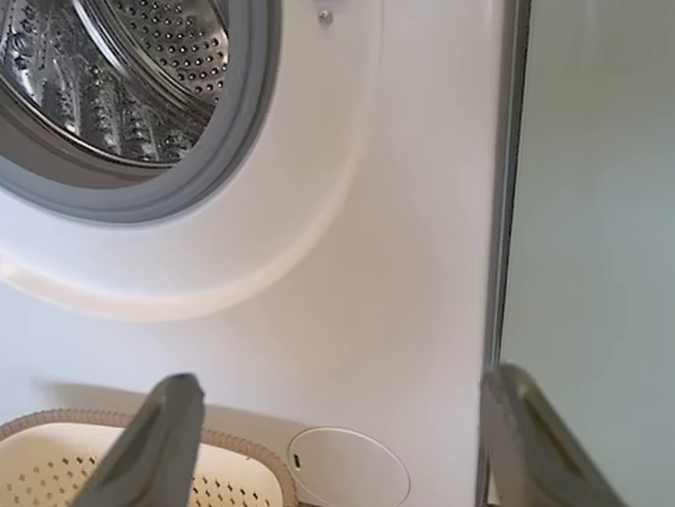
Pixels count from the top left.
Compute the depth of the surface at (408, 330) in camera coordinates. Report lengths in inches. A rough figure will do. 19
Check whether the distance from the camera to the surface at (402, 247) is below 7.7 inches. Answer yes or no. No.
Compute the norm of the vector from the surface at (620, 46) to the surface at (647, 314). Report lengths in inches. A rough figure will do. 6
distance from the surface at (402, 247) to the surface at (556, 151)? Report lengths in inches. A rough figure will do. 4
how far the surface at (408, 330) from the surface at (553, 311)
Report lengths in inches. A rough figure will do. 4
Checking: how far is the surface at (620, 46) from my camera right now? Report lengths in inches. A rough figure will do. 14
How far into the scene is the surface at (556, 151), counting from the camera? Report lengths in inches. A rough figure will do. 15
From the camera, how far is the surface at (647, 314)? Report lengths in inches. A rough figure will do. 16
